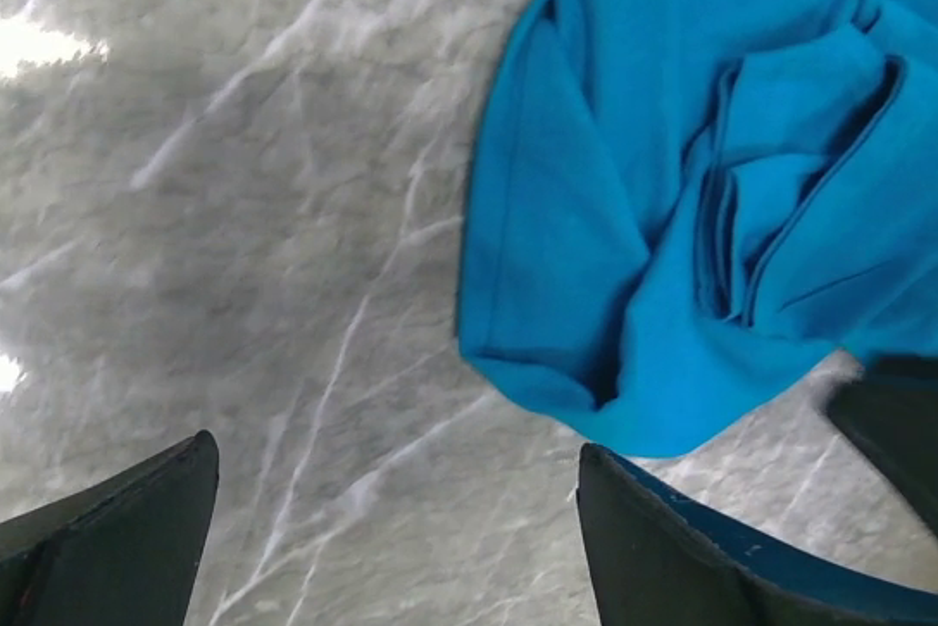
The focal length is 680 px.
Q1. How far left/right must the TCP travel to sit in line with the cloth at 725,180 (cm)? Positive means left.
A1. -11.6

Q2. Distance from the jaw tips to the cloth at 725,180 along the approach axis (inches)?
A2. 5.3

